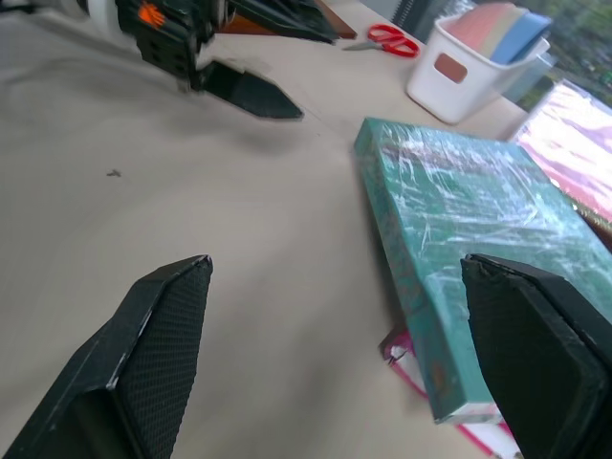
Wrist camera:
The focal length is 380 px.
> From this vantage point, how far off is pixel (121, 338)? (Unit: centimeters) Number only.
6.2
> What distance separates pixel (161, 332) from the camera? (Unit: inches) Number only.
2.7
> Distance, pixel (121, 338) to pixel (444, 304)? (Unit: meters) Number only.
0.164
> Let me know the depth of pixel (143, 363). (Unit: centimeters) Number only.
6.4
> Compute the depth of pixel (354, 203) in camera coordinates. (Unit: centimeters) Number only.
29.0
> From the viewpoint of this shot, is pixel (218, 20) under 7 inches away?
No
